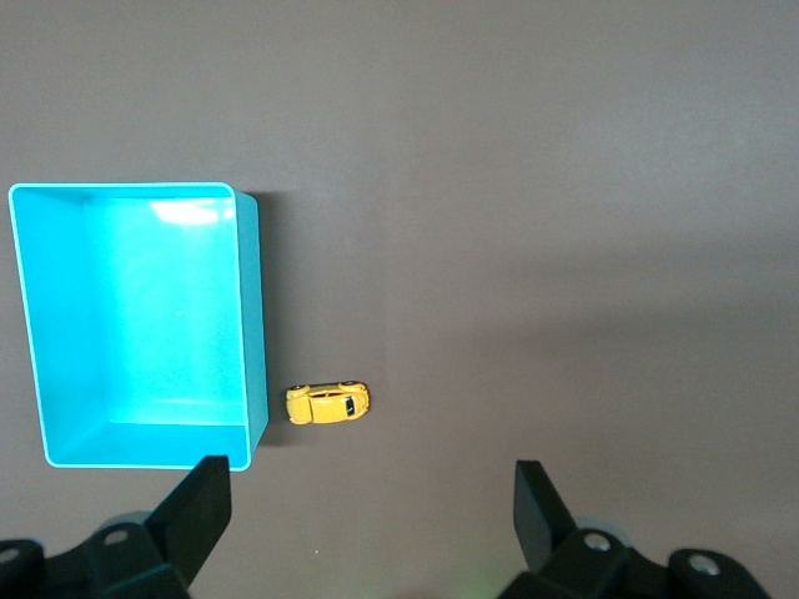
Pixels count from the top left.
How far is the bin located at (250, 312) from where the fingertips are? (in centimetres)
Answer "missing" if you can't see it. 42.3 centimeters from the fingertips.
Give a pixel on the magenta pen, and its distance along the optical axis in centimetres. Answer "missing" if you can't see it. missing
